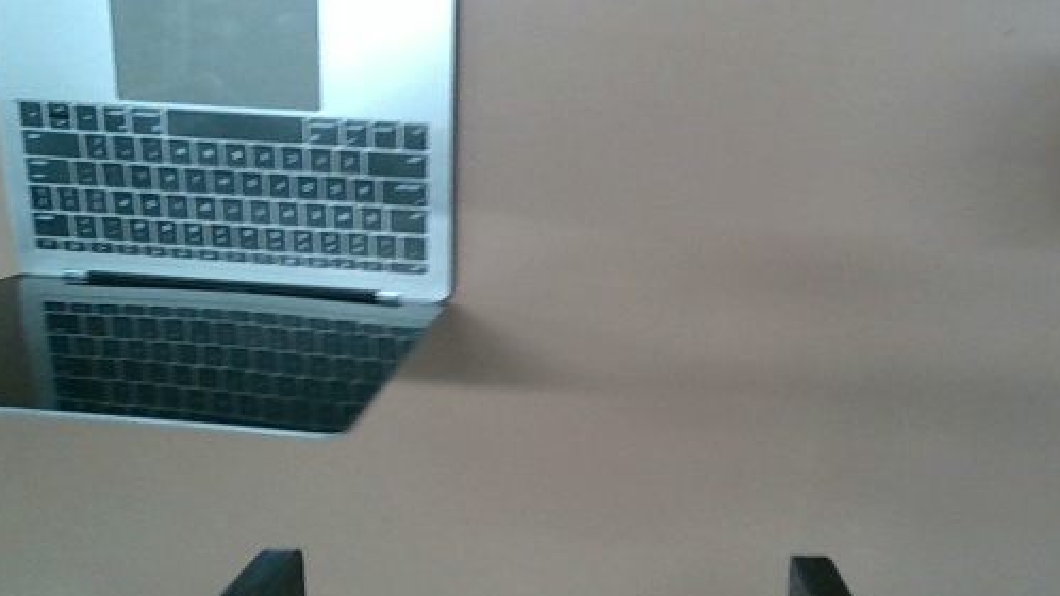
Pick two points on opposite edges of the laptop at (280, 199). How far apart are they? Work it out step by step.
Physical size: about 30.6 cm
Edge pixels: (6, 183), (452, 209)
Apparent size = sqrt((452 - 6)^2 + (209 - 183)^2) = 447 px
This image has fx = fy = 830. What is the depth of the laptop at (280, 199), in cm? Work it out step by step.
Depth = focal length * physical size / apparent size = 830 * 30.6 / 447 = 56.8 cm
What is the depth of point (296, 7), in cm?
51.6
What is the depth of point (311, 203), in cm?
54.8
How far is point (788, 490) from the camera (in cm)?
59.7
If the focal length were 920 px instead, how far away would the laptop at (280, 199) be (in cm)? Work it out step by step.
Depth = focal length * physical size / apparent size = 920 * 30.6 / 447 = 63.0 cm
